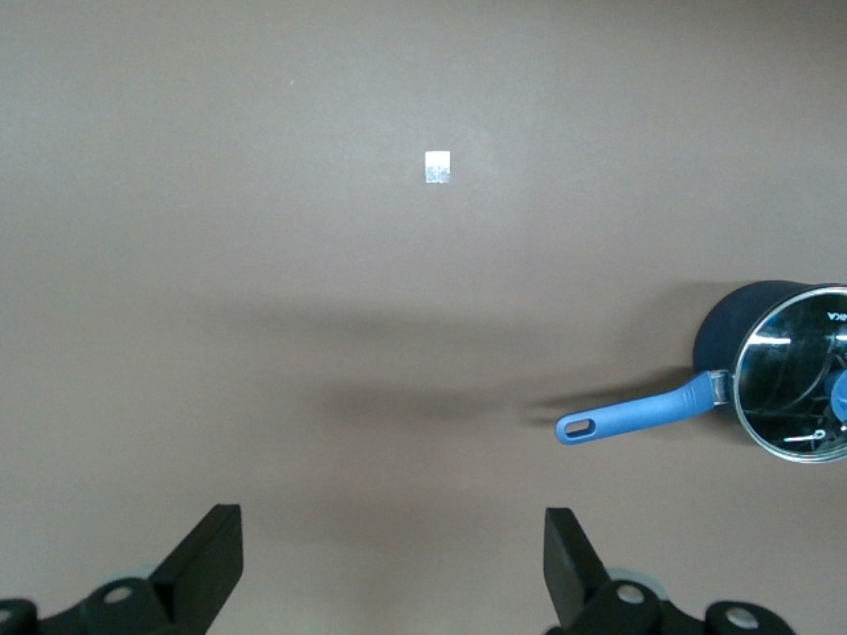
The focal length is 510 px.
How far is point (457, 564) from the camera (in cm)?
60.1
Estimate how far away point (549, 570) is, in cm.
14.3
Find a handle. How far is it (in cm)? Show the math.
Position in the image: (702, 393)
Edge pixels: (557, 439), (725, 385)
Apparent span = sqrt((725 - 557)^2 + (439 - 385)^2) = 176 px
Physical span: about 17.2 cm
Distance = focal length * physical span / apparent span = 510 * 17.2 / 176 = 49.8 cm
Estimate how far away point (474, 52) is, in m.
0.49
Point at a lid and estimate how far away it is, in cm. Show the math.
Position in the image: (792, 356)
Edge pixels: (790, 299), (790, 458)
Apparent span = 458 - 299 = 159 px
Physical span: about 15.6 cm
Distance = focal length * physical span / apparent span = 510 * 15.6 / 159 = 50.0 cm
